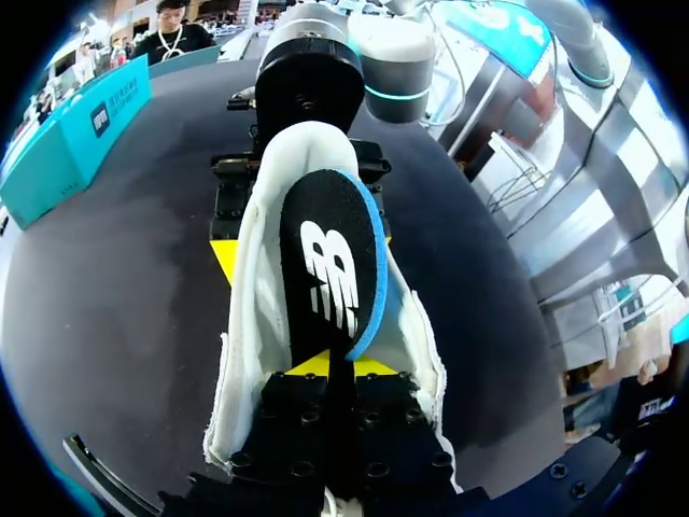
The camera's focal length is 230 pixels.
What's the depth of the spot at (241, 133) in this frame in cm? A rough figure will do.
27 centimeters
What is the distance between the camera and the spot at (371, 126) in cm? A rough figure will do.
35 centimeters
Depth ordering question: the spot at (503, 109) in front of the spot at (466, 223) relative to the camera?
no
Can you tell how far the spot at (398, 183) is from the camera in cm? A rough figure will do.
29 centimeters
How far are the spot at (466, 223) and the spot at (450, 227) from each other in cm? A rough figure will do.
4 centimeters
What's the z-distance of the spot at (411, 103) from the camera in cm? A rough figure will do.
25 centimeters
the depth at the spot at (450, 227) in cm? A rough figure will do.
27 centimeters
